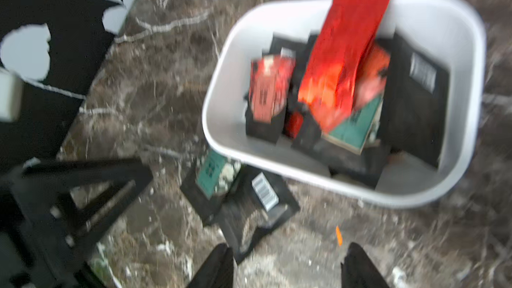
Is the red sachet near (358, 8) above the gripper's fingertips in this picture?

yes

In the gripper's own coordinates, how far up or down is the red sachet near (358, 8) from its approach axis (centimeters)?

up: 6.8

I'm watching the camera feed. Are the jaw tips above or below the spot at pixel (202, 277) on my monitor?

above

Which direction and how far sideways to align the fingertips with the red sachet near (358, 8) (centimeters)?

right: 6.6

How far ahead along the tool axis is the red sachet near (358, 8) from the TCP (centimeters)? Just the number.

17.3

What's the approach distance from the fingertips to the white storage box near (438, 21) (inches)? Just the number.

6.1

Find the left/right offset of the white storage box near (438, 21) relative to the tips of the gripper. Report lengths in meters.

right: 0.130

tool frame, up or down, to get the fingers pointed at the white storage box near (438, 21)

up

